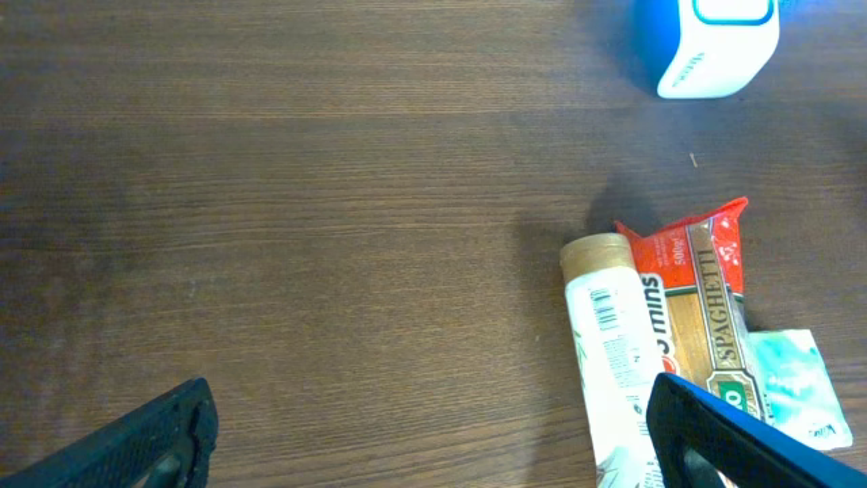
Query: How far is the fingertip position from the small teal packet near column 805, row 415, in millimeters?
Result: approximately 312 mm
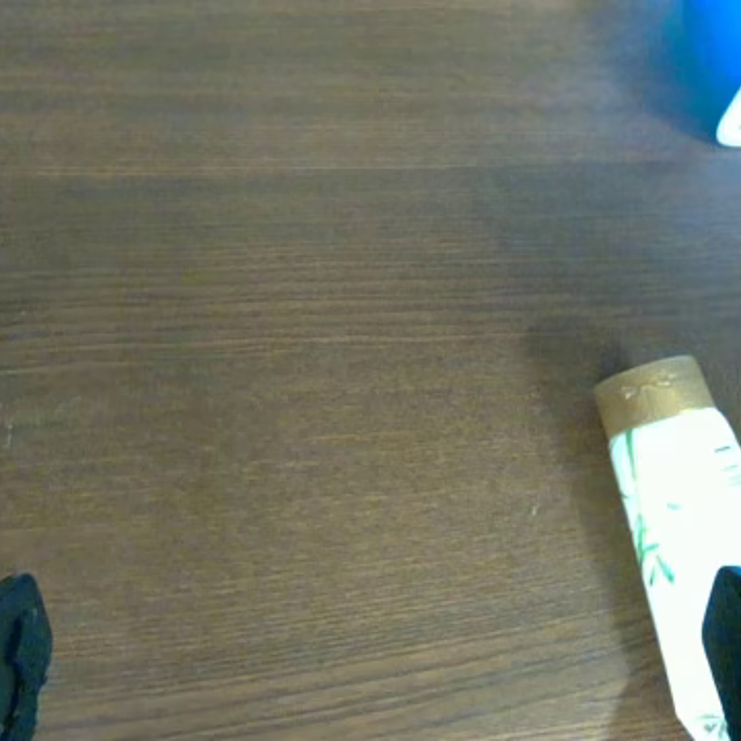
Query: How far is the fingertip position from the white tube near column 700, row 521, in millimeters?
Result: approximately 222 mm
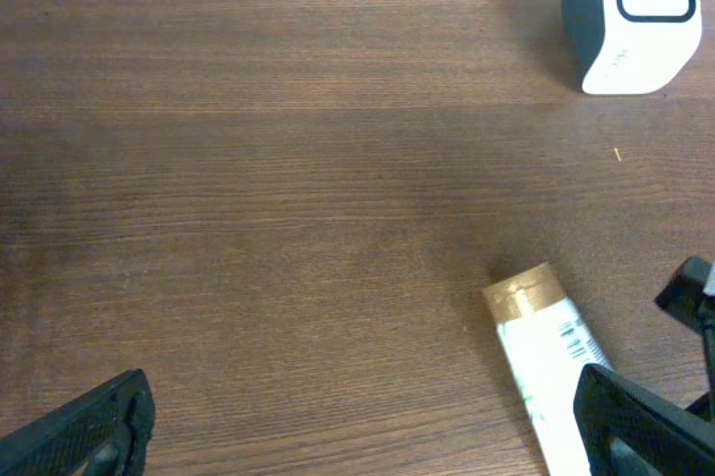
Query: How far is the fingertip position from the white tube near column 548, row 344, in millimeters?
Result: approximately 214 mm
